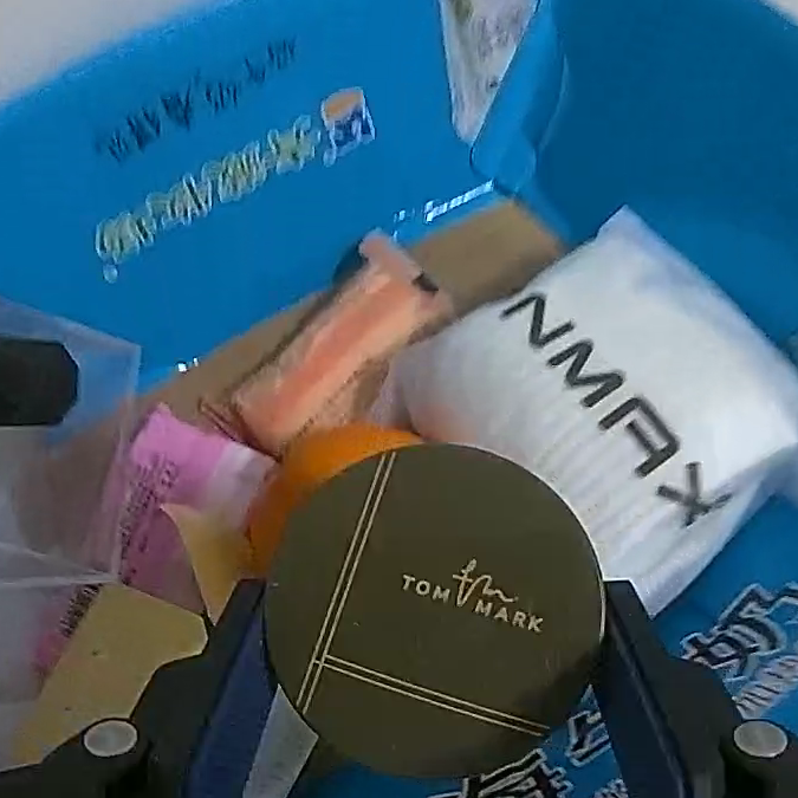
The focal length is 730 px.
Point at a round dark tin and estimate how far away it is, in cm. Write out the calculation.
Location: (434, 598)
Edges: (266, 610), (603, 610)
Apparent size = 603 - 266 = 337 px
True size ~ 5.3 cm
Depth = focal length * true size / apparent size = 730 * 5.3 / 337 = 11.5 cm
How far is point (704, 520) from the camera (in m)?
0.158
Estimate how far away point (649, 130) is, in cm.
23.4
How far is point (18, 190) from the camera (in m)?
0.192
